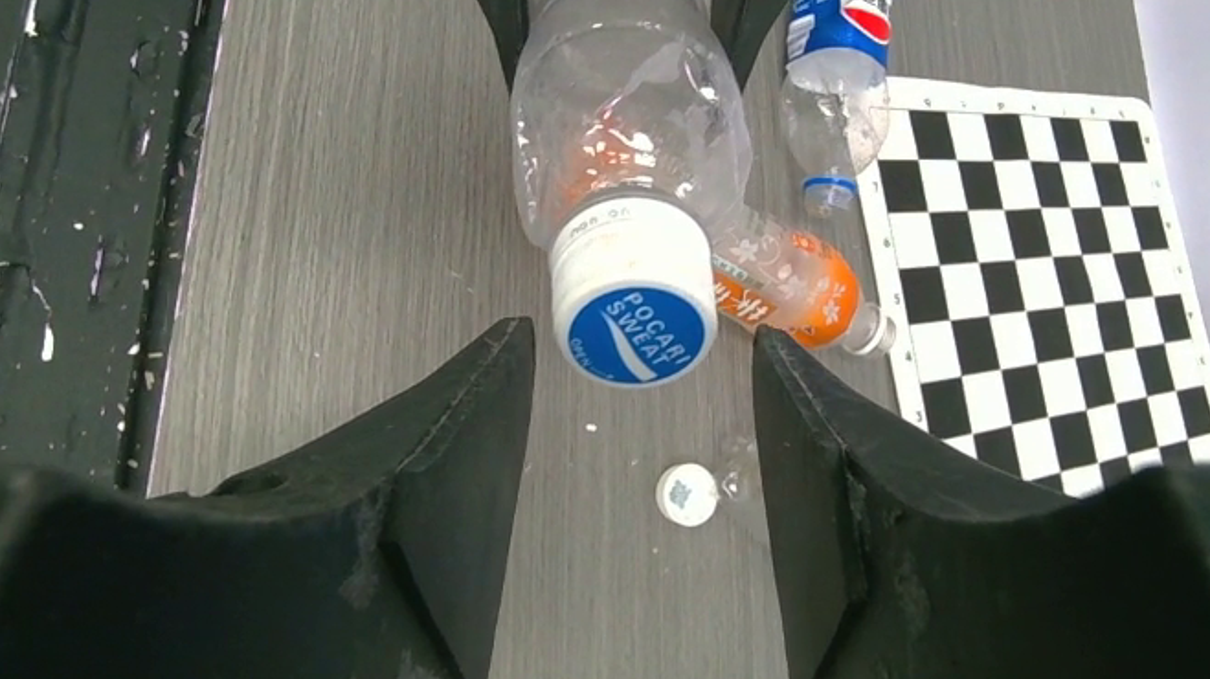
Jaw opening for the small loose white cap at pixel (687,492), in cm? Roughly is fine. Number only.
3
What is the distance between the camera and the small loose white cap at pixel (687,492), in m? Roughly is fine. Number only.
0.41
